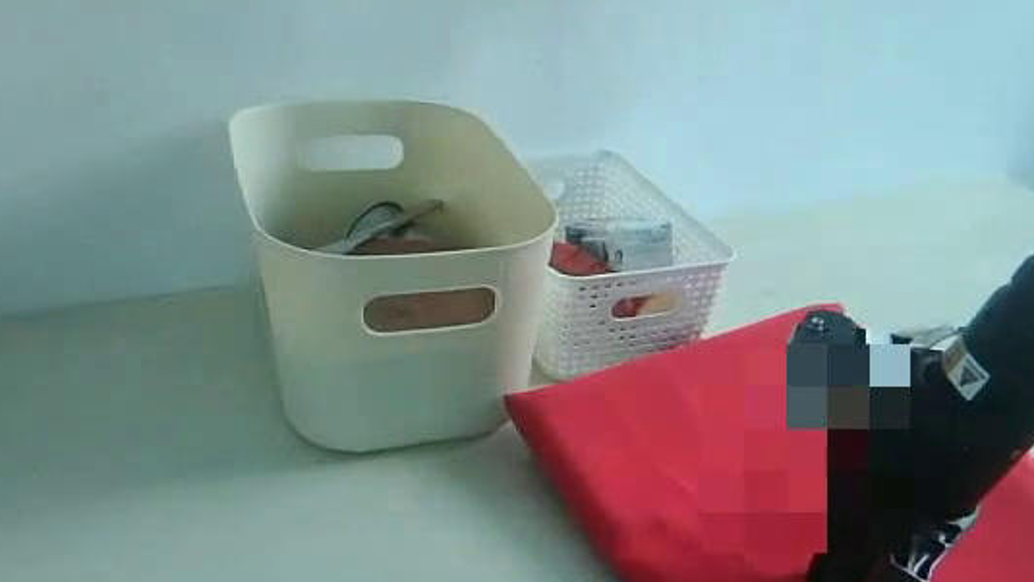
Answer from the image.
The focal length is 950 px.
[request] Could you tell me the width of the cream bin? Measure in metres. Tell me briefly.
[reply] The estimated width of the cream bin is 0.167m.
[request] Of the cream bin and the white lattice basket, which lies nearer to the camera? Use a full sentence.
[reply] Measured from the camera, the closer of the cream bin and the white lattice basket is the cream bin.
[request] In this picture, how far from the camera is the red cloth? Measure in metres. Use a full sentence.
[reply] The distance between the lens and the red cloth is 0.600m.
